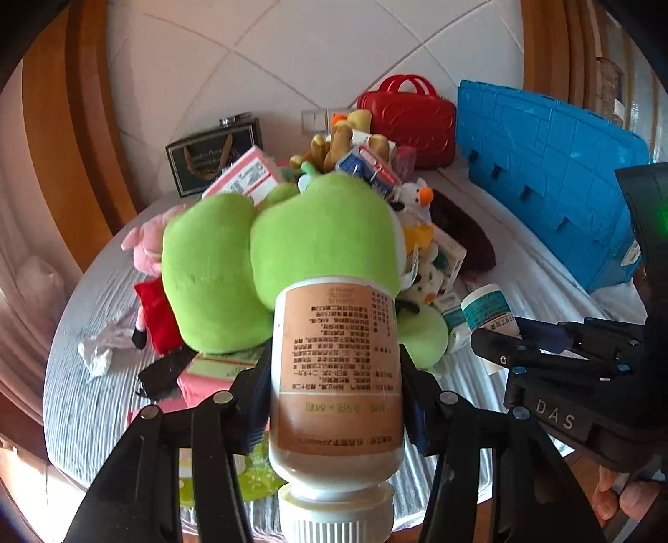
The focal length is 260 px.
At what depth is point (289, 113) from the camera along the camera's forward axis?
0.684m

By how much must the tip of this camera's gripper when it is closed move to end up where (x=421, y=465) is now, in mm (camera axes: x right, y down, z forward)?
(89, 149, 67)

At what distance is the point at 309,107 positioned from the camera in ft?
2.228

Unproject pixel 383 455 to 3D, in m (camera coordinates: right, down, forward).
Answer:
(0.016, 0.055, 0.068)

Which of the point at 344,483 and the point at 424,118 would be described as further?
the point at 424,118

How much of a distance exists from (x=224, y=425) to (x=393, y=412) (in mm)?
55

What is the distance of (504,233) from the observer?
47.4 cm

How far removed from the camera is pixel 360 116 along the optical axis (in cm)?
58.6

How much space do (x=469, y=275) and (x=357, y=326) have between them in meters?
0.371

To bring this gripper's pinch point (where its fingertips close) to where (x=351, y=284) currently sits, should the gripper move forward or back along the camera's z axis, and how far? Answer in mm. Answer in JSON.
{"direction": "back", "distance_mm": 36}

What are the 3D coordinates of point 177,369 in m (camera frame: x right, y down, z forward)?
(-0.192, 0.106, 0.262)

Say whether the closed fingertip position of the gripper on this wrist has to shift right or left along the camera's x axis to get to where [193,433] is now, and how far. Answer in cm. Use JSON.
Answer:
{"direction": "left", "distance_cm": 4.0}

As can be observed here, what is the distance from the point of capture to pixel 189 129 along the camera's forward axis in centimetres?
65.3

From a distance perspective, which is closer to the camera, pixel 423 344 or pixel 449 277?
pixel 423 344

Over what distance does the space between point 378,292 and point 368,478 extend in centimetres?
6.9

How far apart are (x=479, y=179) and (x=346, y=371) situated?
0.754 m

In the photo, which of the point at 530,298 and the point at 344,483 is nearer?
the point at 344,483

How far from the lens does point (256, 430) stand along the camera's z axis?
0.071m

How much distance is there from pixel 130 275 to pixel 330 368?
23.12 inches

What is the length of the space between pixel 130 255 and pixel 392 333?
2.233 ft

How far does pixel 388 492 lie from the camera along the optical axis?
6.9 cm

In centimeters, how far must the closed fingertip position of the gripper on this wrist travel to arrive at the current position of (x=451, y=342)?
20.7

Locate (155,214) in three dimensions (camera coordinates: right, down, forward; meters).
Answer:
(-0.568, -0.219, 0.661)

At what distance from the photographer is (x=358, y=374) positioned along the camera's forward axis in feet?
0.260

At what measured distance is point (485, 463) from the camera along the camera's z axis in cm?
18.5

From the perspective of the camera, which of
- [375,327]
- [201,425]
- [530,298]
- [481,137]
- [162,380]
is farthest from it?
[481,137]

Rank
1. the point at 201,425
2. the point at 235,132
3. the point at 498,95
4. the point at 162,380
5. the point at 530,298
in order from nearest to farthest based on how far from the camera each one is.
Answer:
the point at 201,425, the point at 162,380, the point at 530,298, the point at 498,95, the point at 235,132
